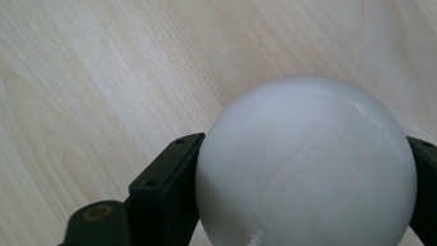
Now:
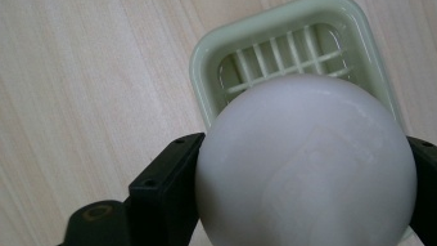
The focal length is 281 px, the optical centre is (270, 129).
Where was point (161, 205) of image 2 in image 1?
on the gripper
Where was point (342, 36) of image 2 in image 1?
out of view
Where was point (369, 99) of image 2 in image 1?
moved
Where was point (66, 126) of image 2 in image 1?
out of view
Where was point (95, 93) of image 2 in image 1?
out of view
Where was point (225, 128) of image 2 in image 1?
moved
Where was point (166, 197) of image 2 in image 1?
on the gripper
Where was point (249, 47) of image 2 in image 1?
out of view
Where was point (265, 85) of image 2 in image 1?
moved
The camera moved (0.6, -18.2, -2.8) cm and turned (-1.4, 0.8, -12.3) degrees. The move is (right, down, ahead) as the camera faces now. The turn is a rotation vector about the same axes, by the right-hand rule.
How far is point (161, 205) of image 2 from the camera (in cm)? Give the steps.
Match in image 1: it moves with the camera, so can't triangulate
Estimated depth ≈ 6.5 cm
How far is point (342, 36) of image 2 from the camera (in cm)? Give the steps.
Match in image 1: out of view, so can't triangulate
Estimated depth ≈ 13.0 cm
